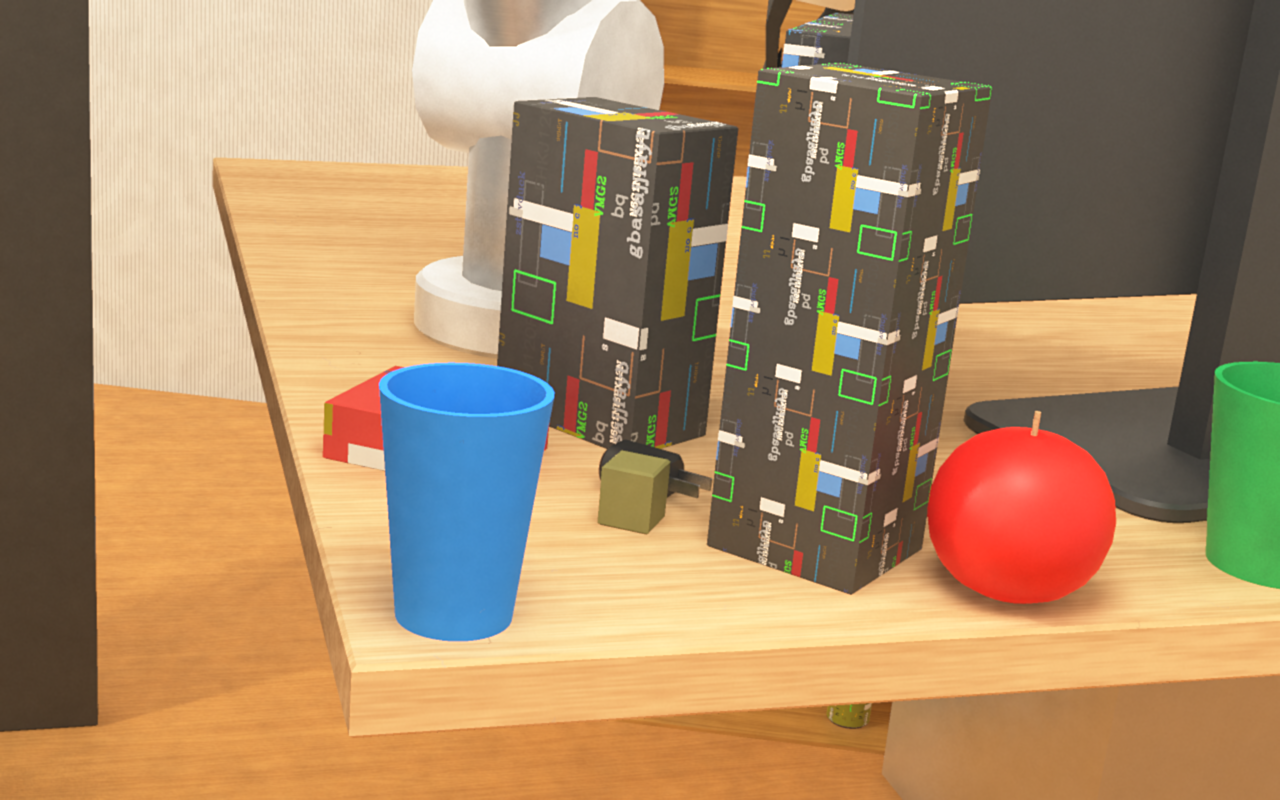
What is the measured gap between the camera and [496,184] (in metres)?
0.977

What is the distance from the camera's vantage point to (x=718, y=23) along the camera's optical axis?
2.309m

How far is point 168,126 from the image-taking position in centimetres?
355.0

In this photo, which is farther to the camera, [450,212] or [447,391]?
[450,212]

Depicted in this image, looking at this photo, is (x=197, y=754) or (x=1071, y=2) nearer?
(x=1071, y=2)

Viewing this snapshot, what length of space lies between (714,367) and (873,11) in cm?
31.6

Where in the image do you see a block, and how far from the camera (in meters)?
(633, 492), 0.733 meters

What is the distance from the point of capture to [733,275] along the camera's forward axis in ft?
4.086

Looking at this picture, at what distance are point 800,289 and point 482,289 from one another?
0.358 meters

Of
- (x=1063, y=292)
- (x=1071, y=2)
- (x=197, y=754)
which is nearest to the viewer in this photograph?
(x=1071, y=2)

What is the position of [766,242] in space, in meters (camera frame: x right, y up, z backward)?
(0.053, 0.066, -0.681)

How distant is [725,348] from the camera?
1.047 meters

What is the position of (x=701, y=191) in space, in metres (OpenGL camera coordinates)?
(0.031, 0.104, -0.817)

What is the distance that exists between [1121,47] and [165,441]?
290.8 cm

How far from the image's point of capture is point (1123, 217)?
838mm

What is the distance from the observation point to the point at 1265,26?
82.5cm

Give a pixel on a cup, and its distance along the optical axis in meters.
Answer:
(460, 492), 0.594 meters

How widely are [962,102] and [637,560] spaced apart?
23.6 centimetres

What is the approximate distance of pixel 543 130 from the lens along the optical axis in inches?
32.78
